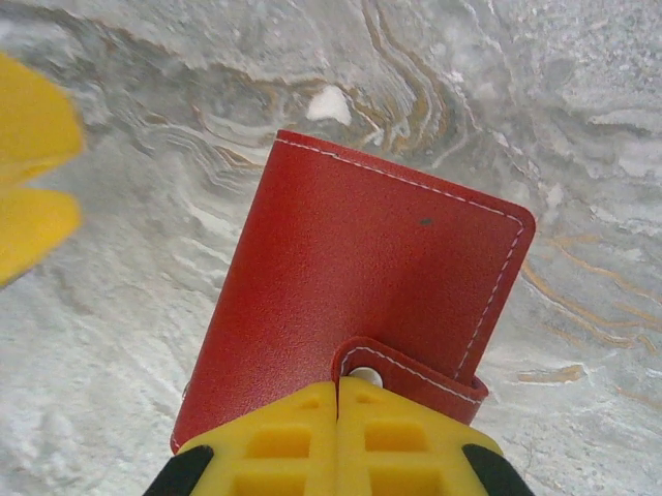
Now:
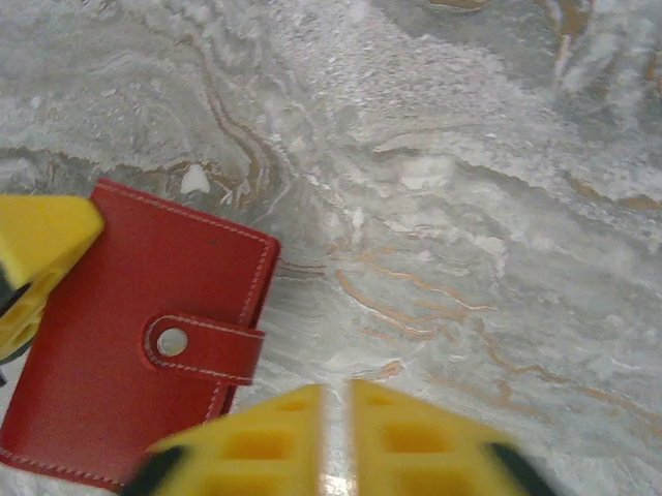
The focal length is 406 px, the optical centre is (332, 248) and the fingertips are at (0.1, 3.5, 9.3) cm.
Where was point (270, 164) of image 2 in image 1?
[443, 108]
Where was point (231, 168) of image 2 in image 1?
[385, 102]
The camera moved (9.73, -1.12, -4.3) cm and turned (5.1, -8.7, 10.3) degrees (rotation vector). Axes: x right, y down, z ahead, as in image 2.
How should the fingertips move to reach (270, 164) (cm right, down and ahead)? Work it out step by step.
Same point in image 1: (443, 108)
Lens distortion: small
With the camera's turn undone = (443, 108) rotated by (-5.1, 8.7, -10.3) degrees = (483, 118)
Parallax in x = 483 - 270 = 213 px
Pixels from centre = 483 - 332 = 151 px
Depth = (focal length × move right - pixels from centre × move ahead) / parallax = (406 × 9.73 - 151 × (-4.3)) / 213 = (3950.38 - (-649.3)) / 213 = 4599.68 / 213 = 21.6 cm
Right of the camera = (x - centre x) × depth / focal length = (270 - 332) × 21.6 / 406 = -3.3 cm
Down from the camera = (y - centre y) × depth / focal length = (164 - 248) × 21.6 / 406 = -4.5 cm
Offset = (right, down, depth) - fingertips = (-3.3, -4.5, 21.6) - (0.1, 3.5, 9.3) = (-3.4, -8.0, 12.3) cm
Would closing now pinch that exact spot? no
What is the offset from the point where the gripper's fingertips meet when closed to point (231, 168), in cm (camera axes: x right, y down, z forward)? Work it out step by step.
Same point in image 1: (385, 102)
Lens distortion: small
With the camera's turn undone = (385, 102) rotated by (-5.1, 8.7, -10.3) degrees = (423, 126)
Parallax in x = 423 - 231 = 192 px
Pixels from centre = 423 - 332 = 91 px
Depth = (focal length × move right - pixels from centre × move ahead) / parallax = (406 × 9.73 - 91 × (-4.3)) / 192 = (3950.38 - (-391.3)) / 192 = 4341.68 / 192 = 22.6 cm
Right of the camera = (x - centre x) × depth / focal length = (231 - 332) × 22.6 / 406 = -5.6 cm
Down from the camera = (y - centre y) × depth / focal length = (168 - 248) × 22.6 / 406 = -4.5 cm
Offset = (right, down, depth) - fingertips = (-5.6, -4.5, 22.6) - (0.1, 3.5, 9.3) = (-5.7, -8.0, 13.3) cm
Would closing now pinch that exact spot? no
